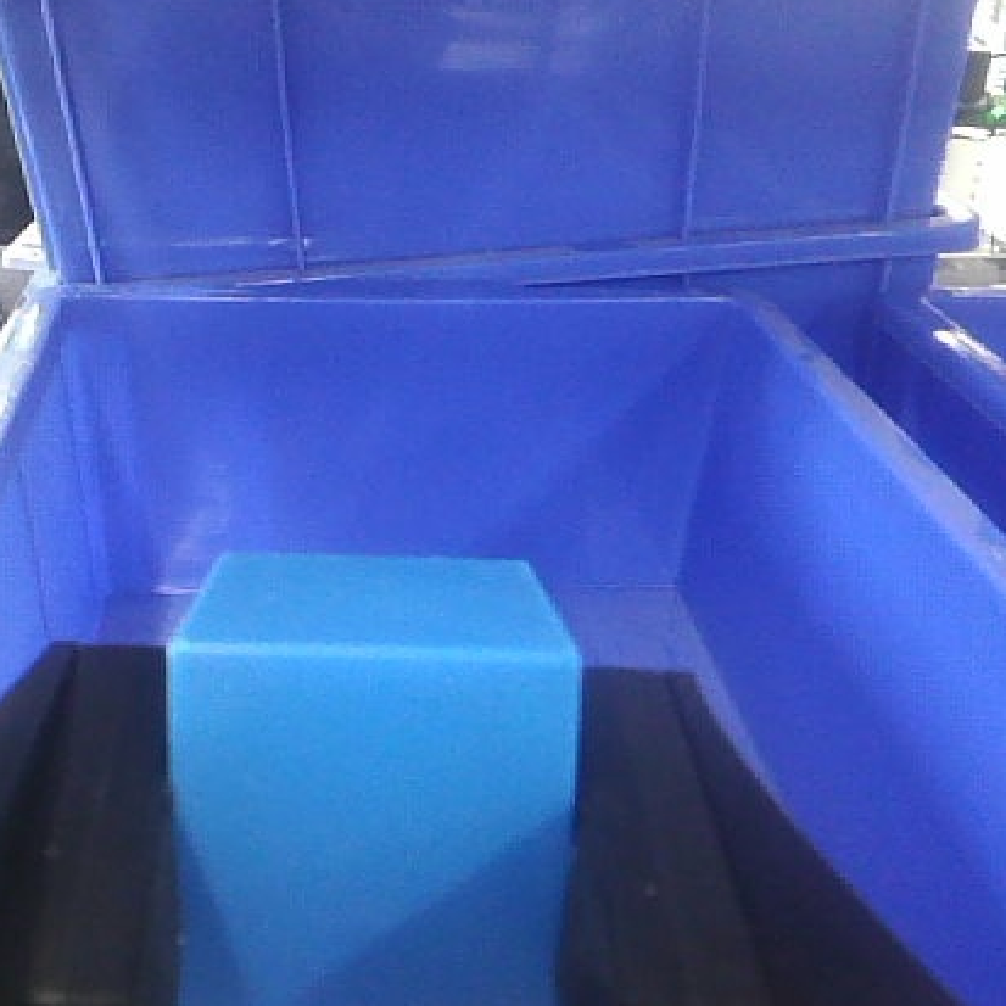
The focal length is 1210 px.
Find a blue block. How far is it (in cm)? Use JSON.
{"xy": [371, 795], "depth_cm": 10.3}
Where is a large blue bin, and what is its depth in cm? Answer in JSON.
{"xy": [390, 442], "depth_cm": 59.3}
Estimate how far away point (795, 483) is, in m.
0.506
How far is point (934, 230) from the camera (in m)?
0.582
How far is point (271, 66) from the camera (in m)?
0.538
